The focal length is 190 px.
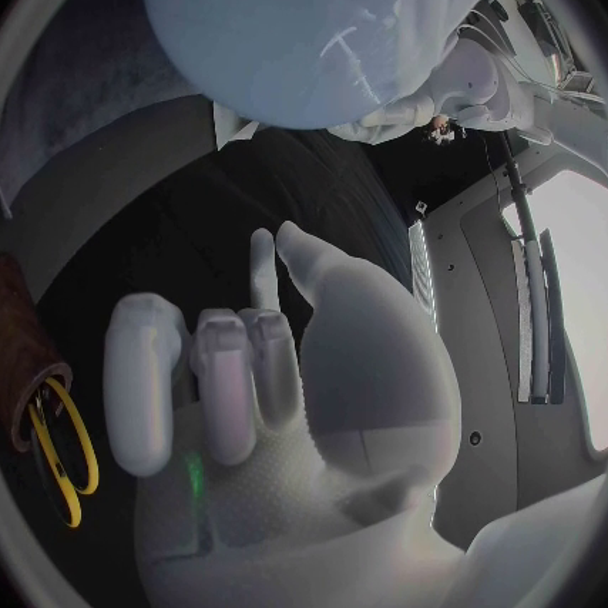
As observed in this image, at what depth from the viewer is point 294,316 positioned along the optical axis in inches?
29.08

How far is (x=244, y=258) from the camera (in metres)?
0.615

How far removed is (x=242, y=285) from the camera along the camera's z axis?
603mm

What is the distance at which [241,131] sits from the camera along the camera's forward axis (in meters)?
0.324

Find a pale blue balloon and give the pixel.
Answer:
(305, 23)

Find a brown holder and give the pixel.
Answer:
[7, 335]

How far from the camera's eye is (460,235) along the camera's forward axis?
1724 millimetres

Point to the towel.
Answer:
(79, 108)

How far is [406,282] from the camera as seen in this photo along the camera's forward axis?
182.6 cm
